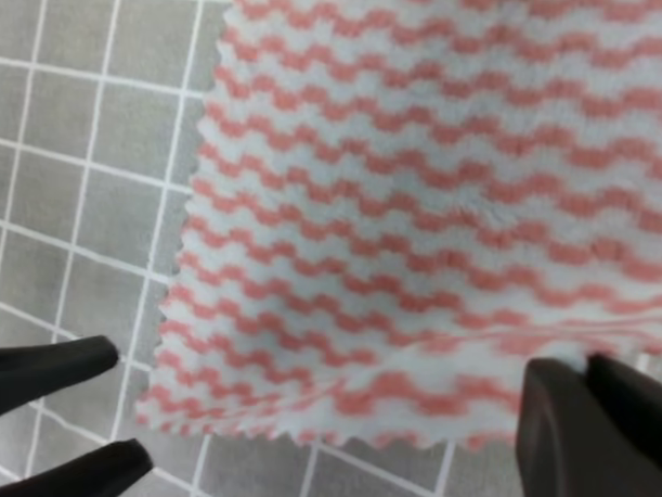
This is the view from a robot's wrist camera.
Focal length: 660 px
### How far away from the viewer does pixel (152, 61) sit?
Looking through the camera, pixel (152, 61) is about 28.4 cm away.

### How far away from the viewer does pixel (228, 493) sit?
Looking through the camera, pixel (228, 493) is about 26.4 cm away.

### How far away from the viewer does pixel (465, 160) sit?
Looking through the camera, pixel (465, 160) is about 22.0 cm away.

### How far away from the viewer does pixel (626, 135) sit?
Looking through the camera, pixel (626, 135) is about 20.1 cm away.

